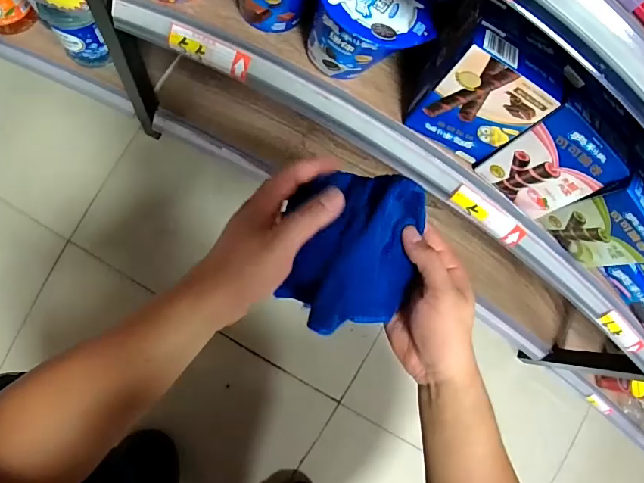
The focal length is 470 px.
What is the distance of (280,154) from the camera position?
0.766 meters

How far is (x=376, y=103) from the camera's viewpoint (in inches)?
18.01

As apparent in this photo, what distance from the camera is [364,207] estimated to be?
387 mm

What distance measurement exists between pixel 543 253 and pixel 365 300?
248 millimetres

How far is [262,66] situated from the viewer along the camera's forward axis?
0.451 metres

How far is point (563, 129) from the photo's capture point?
1.156ft

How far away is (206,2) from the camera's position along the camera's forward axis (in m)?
0.443

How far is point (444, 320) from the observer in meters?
0.374

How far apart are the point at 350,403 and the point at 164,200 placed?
0.529m

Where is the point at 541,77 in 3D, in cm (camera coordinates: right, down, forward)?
(18.3, -13.4, 32.8)

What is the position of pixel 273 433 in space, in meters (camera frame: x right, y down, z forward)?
(-0.081, 0.356, 0.811)

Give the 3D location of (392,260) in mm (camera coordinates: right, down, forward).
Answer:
(62, 15, 401)

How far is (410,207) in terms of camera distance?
15.46 inches

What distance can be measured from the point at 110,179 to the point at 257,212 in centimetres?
57.5

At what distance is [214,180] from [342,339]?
1.279 ft

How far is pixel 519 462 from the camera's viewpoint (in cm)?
90.5

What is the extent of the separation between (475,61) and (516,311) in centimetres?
62.8

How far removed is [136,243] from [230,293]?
1.820 feet
